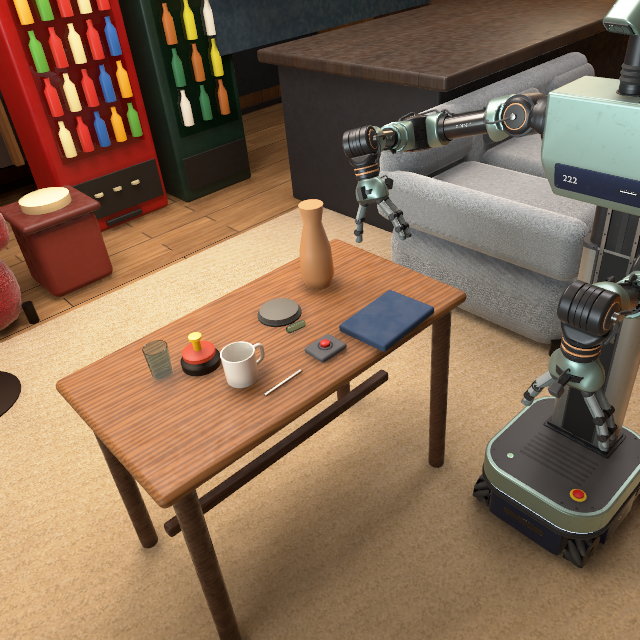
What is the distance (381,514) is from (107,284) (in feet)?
7.74

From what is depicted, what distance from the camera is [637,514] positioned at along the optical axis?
79.38 inches

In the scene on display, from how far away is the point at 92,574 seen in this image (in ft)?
6.59

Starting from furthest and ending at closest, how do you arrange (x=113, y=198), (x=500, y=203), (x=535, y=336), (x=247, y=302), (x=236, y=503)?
(x=113, y=198) > (x=535, y=336) > (x=500, y=203) > (x=236, y=503) > (x=247, y=302)

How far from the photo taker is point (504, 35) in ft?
11.87

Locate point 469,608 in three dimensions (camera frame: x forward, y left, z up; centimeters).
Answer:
(180.3, -45.2, -87.1)

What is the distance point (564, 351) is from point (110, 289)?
314.4cm

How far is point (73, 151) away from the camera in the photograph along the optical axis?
12.586 feet

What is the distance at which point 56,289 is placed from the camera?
3516 mm

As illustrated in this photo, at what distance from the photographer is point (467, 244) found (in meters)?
2.72

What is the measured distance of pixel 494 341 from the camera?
2847 millimetres

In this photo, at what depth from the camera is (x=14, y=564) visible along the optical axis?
2.06m

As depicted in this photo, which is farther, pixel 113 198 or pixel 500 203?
pixel 113 198

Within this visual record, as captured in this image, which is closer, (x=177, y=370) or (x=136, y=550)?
(x=177, y=370)

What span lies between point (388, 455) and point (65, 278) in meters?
2.27

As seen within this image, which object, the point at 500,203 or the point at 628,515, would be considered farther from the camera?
the point at 500,203

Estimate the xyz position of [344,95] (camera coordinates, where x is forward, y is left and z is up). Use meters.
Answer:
(3.622, -0.149, 1.362)

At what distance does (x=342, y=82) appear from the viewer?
3586 mm

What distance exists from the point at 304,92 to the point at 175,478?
10.310ft

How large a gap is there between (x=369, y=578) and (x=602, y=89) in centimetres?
153.5

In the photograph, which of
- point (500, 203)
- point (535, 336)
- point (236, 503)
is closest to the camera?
point (236, 503)

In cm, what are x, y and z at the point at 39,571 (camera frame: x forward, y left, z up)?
(203.4, 95.6, -85.7)

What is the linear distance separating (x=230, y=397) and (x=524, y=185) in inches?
79.11
